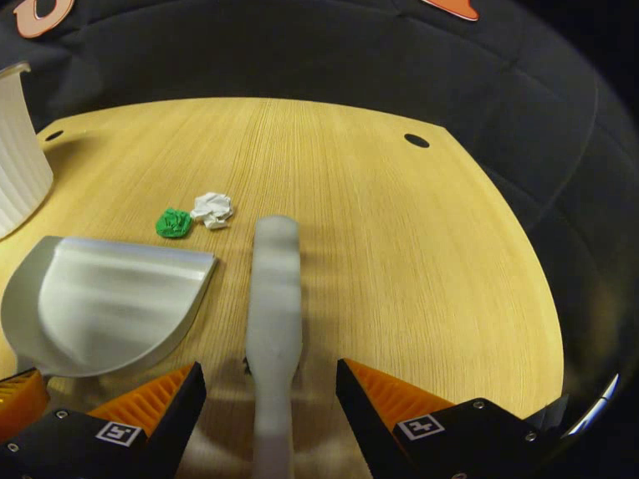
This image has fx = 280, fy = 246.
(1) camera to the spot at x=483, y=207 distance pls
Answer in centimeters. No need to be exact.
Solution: roughly 36 cm
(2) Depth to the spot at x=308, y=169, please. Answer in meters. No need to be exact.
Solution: roughly 0.33 m
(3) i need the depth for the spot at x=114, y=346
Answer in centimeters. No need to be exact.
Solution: roughly 15 cm
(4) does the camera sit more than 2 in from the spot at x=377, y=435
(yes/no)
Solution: yes
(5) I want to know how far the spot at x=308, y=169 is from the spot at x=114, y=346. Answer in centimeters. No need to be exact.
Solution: roughly 31 cm
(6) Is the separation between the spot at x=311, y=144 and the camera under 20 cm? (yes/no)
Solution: no
